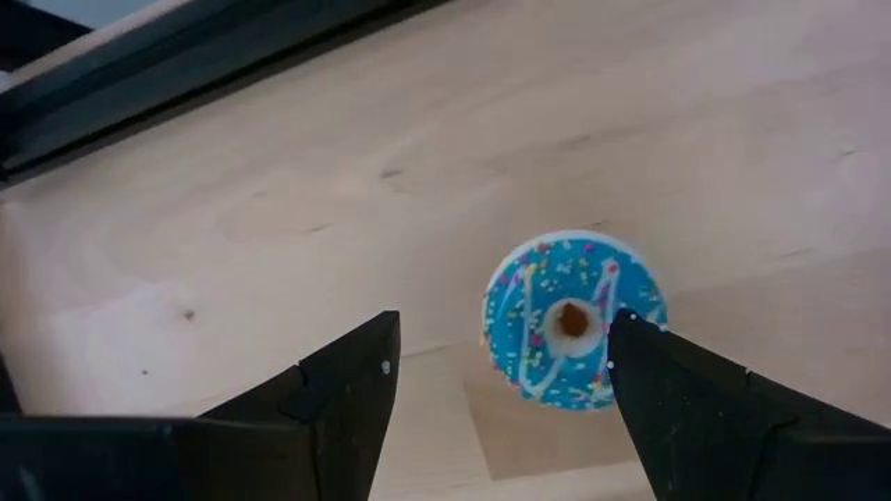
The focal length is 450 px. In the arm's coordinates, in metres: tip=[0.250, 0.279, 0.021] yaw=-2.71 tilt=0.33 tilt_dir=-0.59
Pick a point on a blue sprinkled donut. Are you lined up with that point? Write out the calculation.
Blue sprinkled donut: at (574, 320)
Where the gripper would land: (493, 326)
Error right in the image ≈ 0.021 m
Error up in the image ≈ 0.002 m
Image right, in the arm's axes = (cos(yaw), sin(yaw)) = (cos(-2.71), sin(-2.71)) = (-0.908, -0.418)
Image up, in the arm's axes = (-sin(yaw), cos(yaw)) = (0.418, -0.908)
Move = error right × image right + error up × image up = 0.021 × (-0.908, -0.418) + 0.002 × (0.418, -0.908) = (-0.018, -0.011) m
Goal = tip + move = (0.250, 0.279) + (-0.018, -0.011) = (0.232, 0.268) m
Distance to move = √((-0.018)² + (-0.011)²) = 0.021 m
Lined up (within 0.02 m)? 0.021 ≥ 0.02, so no
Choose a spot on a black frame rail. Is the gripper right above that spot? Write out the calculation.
Black frame rail: at (210, 70)
Where the gripper would land: (493, 326)
Error right in the image ≈ -0.086 m
Error up in the image ≈ 0.074 m
Image right, in the arm's axes = (cos(yaw), sin(yaw)) = (cos(-2.71), sin(-2.71)) = (-0.908, -0.418)
Image up, in the arm's axes = (-sin(yaw), cos(yaw)) = (0.418, -0.908)
Move = error right × image right + error up × image up = -0.086 × (-0.908, -0.418) + 0.074 × (0.418, -0.908) = (0.109, -0.031) m
Goal = tip + move = (0.250, 0.279) + (0.109, -0.031) = (0.359, 0.248) m
Distance to move = √(0.109² + (-0.031)²) = 0.113 m
Lined up (within 0.02 m)? 0.113 ≥ 0.02, so no
